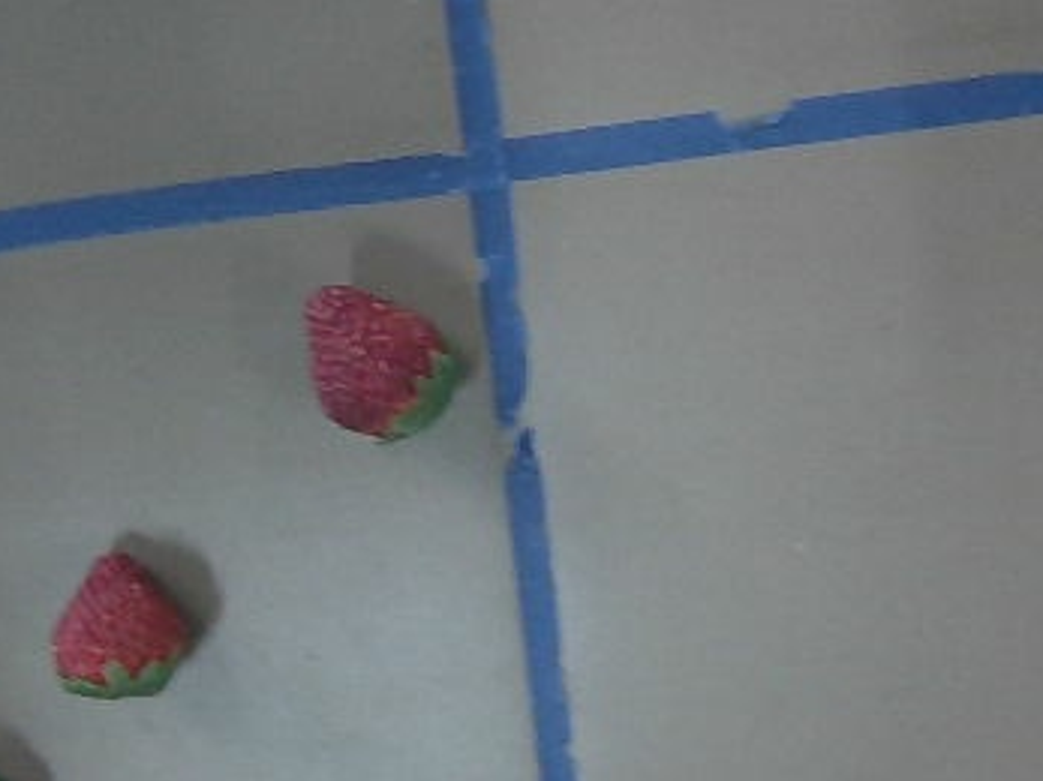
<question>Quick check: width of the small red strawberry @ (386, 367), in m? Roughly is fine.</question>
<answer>0.04m</answer>
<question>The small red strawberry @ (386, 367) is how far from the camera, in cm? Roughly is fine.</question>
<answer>31cm</answer>
